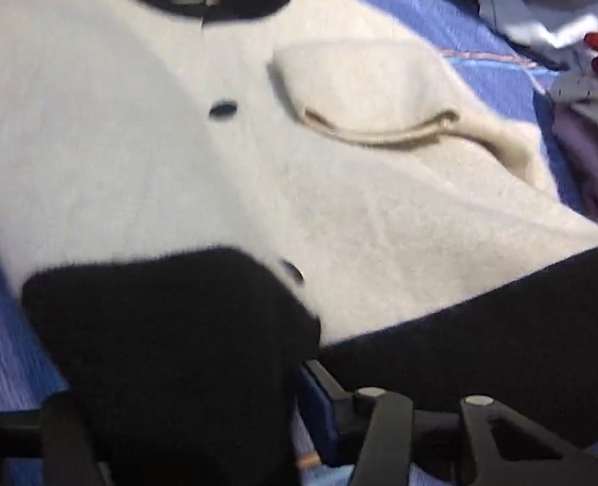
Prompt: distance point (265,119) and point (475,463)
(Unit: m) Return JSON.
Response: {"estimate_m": 0.288}

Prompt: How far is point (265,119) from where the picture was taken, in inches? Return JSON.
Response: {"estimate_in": 13.0}

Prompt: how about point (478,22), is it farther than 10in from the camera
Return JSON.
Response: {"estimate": true}

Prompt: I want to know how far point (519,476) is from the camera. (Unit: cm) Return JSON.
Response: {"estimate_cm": 6.7}

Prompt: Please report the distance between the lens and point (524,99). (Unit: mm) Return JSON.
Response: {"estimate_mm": 557}

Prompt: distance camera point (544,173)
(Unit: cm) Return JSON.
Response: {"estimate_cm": 36.4}

